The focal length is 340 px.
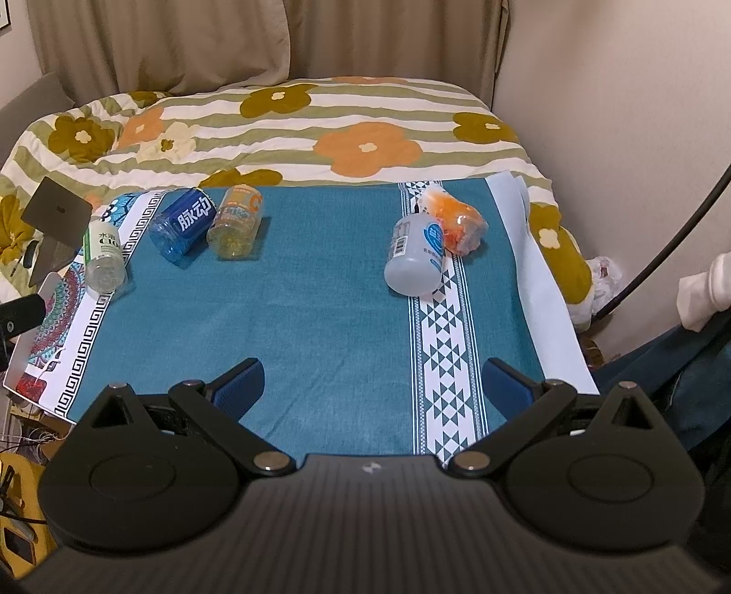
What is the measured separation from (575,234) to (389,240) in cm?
75.6

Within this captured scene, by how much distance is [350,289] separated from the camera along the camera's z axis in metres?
0.38

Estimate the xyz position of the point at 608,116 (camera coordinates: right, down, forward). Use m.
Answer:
(0.623, -0.438, 0.649)

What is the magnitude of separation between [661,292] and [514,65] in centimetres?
100.5

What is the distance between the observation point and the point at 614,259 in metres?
0.72

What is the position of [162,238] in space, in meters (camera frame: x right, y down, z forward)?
(-0.257, -0.056, 0.365)

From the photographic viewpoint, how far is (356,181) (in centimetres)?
79.1

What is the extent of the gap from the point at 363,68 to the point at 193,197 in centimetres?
123.9

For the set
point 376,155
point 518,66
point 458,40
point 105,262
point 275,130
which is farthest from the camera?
point 458,40

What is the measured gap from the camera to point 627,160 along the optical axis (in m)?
0.62

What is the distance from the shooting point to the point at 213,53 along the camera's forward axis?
1101mm

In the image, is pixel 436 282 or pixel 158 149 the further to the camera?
pixel 158 149

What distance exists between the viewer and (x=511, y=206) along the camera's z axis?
0.45 metres

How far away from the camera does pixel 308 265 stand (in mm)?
399

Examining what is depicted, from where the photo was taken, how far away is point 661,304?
0.56 metres

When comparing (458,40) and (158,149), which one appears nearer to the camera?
(158,149)

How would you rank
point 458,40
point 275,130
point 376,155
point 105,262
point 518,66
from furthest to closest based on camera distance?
1. point 458,40
2. point 518,66
3. point 275,130
4. point 376,155
5. point 105,262

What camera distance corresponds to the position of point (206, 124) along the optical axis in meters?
0.99

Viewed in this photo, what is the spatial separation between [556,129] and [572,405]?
1.12 metres

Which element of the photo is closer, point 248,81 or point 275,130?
point 275,130

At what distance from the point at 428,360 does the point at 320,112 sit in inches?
36.40

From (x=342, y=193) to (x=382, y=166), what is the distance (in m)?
0.39

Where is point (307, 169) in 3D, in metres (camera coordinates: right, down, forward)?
(-0.157, -0.287, 0.817)
